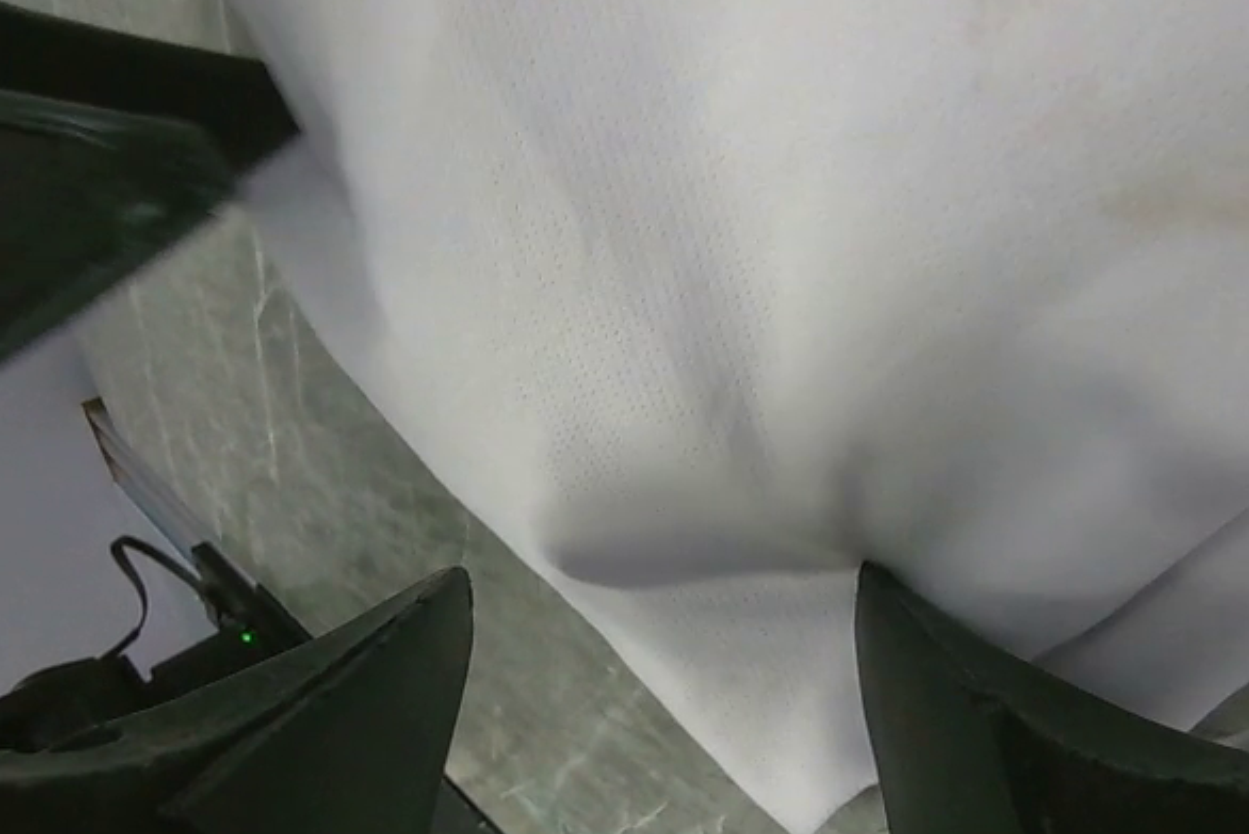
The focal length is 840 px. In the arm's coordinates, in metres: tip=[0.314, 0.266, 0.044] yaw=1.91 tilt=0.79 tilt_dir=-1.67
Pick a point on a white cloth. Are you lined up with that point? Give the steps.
White cloth: at (751, 286)
Where the gripper would land if it went straight down: (706, 559)
Error right in the image: about 0.007 m
Error up in the image: about 0.054 m
Image right, in the arm's axes = (cos(yaw), sin(yaw)) = (cos(1.91), sin(1.91)) = (-0.333, 0.943)
Image up, in the arm's axes = (-sin(yaw), cos(yaw)) = (-0.943, -0.333)
Move = error right * image right + error up * image up = 0.007 * (-0.333, 0.943) + 0.054 * (-0.943, -0.333) = (-0.053, -0.011) m
New position = tip + move = (0.314, 0.266) + (-0.053, -0.011) = (0.261, 0.255) m
Distance to move = sqrt((-0.053)^2 + (-0.011)^2) = 0.054 m
Lined up (within 0.02 m)? 0.054 >= 0.02, so no
